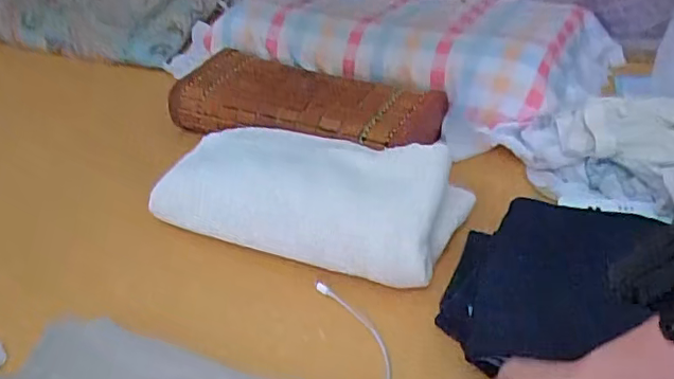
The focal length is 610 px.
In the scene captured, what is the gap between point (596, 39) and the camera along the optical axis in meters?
1.00

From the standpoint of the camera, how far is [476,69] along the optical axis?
823 mm

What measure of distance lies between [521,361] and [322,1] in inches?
31.47

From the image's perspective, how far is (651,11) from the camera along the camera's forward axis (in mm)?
998

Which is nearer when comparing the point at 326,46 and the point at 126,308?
the point at 126,308

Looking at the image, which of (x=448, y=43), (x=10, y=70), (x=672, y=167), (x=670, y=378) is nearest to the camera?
(x=670, y=378)

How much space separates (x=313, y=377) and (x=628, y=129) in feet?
1.59

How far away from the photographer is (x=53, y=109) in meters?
0.93

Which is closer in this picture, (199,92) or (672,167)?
(672,167)

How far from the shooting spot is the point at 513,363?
0.46 meters

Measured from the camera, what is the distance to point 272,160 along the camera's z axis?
73.3 centimetres

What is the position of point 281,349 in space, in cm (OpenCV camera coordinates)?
(-5.7, 16.4, 62.5)

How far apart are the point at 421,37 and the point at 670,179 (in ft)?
1.22

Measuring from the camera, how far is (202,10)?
115.8 cm

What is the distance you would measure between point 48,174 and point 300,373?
1.547 ft

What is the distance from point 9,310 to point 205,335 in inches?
8.59

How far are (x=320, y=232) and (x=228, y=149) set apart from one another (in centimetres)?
17.7

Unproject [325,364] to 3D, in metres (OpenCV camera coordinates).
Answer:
(-0.011, 0.177, 0.616)

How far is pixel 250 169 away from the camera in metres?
0.72

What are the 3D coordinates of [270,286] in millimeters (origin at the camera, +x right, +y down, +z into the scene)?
(-73, 106, 670)

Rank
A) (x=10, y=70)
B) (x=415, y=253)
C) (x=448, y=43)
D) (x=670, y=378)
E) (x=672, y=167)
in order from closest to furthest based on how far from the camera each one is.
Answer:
(x=670, y=378)
(x=415, y=253)
(x=672, y=167)
(x=448, y=43)
(x=10, y=70)

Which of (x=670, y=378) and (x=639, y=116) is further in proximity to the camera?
(x=639, y=116)

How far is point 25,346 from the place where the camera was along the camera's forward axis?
63.6 centimetres
